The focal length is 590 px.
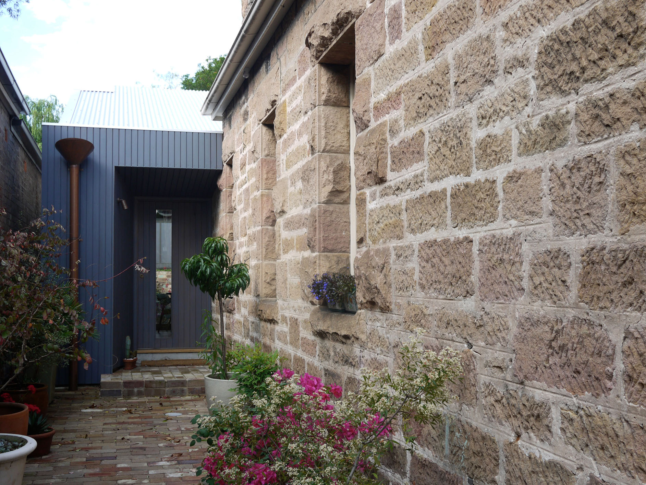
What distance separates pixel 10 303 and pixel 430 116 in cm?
296

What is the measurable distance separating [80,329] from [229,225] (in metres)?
4.59

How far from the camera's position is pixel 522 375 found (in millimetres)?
2082

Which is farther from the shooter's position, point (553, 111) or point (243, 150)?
point (243, 150)

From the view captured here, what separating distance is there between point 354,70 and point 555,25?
263cm

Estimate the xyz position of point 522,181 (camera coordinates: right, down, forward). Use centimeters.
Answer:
(72, -22, 211)

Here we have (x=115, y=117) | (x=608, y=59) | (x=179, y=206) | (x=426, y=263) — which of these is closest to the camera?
(x=608, y=59)

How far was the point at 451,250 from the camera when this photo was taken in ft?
8.44

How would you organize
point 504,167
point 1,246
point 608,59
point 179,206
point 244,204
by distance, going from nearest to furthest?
point 608,59, point 504,167, point 1,246, point 244,204, point 179,206

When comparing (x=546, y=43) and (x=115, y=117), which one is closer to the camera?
(x=546, y=43)

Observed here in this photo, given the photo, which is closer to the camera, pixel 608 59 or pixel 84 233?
pixel 608 59

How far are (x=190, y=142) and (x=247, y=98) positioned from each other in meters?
2.03

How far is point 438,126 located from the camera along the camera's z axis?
270cm

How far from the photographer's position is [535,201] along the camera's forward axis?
2.03m

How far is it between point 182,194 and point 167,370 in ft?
11.1

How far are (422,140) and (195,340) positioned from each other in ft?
28.9

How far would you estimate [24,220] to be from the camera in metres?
8.49

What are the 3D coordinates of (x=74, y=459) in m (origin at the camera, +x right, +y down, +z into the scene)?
(-2.11, 1.84, 4.97)

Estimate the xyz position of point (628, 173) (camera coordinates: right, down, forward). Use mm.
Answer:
(871, -196, 1661)

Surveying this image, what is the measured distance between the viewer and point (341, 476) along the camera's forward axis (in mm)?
2554

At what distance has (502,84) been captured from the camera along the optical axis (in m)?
2.24

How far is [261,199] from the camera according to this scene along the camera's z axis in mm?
6500

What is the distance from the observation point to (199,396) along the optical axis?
7.76 metres
